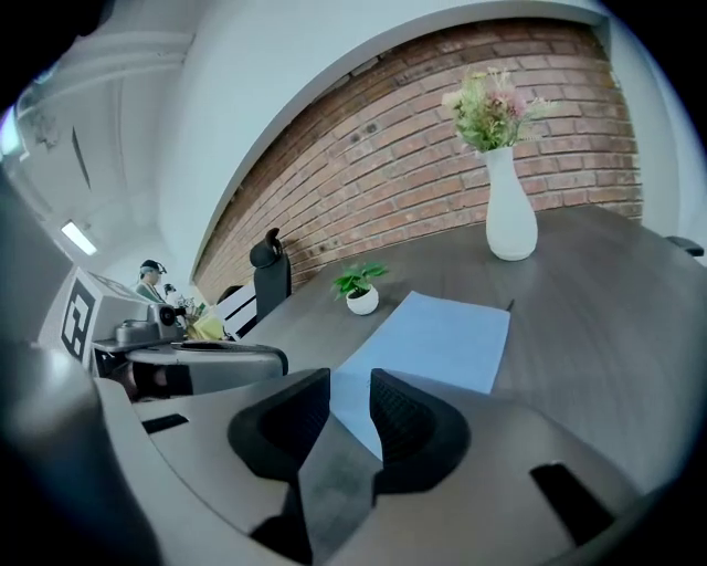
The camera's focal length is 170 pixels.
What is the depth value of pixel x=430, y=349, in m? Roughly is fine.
Approximately 0.18 m.
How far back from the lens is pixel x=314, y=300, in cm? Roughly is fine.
About 51 cm.
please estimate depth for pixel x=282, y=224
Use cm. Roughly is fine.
88 cm, roughly.
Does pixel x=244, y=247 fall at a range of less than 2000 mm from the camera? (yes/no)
Yes.
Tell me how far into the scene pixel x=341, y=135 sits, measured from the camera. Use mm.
The depth is 506 mm.
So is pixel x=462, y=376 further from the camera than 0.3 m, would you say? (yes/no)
No.
